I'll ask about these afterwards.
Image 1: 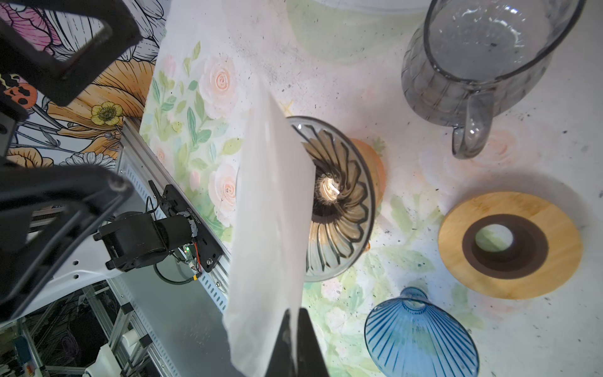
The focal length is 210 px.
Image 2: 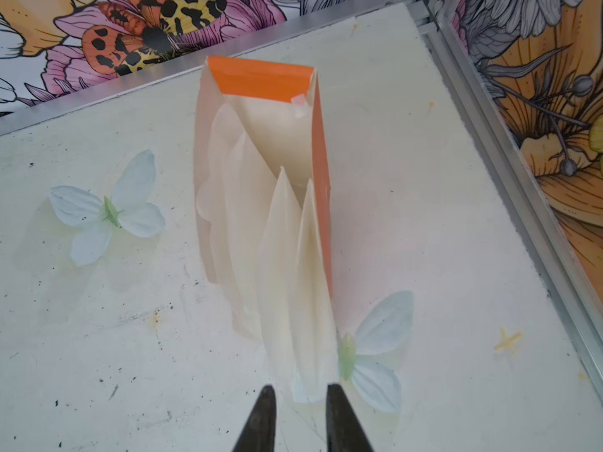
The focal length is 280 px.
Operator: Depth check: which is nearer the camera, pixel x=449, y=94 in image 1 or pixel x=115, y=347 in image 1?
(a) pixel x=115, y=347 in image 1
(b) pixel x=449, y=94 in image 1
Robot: b
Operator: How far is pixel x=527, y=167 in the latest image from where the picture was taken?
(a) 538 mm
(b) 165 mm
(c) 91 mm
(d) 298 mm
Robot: d
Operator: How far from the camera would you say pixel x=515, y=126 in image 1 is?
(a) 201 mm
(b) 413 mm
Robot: a
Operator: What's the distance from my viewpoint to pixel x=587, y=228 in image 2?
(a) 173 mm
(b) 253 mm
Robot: b
